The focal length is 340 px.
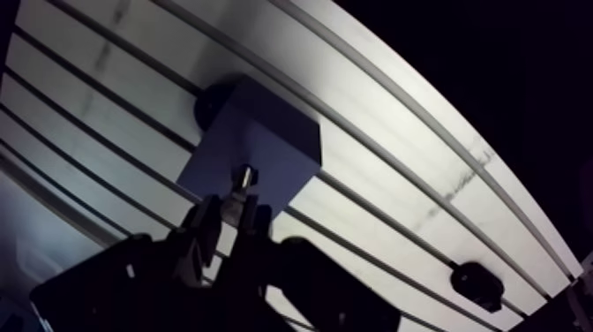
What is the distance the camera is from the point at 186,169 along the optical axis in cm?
22.6

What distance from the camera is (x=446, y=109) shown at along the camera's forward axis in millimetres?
265

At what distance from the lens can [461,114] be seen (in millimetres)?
267

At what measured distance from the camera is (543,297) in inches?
15.71

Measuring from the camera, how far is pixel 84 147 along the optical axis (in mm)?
302

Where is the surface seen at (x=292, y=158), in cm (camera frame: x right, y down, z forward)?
(0.0, -1.1, 21.9)

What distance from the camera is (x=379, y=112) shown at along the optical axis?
271 mm

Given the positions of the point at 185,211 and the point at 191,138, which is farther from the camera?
the point at 185,211

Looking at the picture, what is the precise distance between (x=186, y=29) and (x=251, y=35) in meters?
0.054

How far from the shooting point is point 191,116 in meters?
0.282

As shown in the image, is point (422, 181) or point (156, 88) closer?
point (156, 88)

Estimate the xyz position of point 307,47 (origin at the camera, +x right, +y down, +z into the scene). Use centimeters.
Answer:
(1.1, -9.8, 24.7)

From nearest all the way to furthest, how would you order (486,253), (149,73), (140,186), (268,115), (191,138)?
(268,115) → (149,73) → (191,138) → (140,186) → (486,253)

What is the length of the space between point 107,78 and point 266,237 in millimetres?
232

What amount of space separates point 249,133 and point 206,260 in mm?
92

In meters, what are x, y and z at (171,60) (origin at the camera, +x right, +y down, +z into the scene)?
(-0.100, -0.095, 0.255)

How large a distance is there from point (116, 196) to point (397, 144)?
0.953 feet

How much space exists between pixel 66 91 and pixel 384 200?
1.085 ft

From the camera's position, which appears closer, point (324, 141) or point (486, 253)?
point (324, 141)

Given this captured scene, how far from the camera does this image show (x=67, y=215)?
34.4 cm

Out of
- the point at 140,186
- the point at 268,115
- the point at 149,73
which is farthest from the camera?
the point at 140,186

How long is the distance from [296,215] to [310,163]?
0.410 ft

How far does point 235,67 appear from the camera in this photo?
0.847 ft
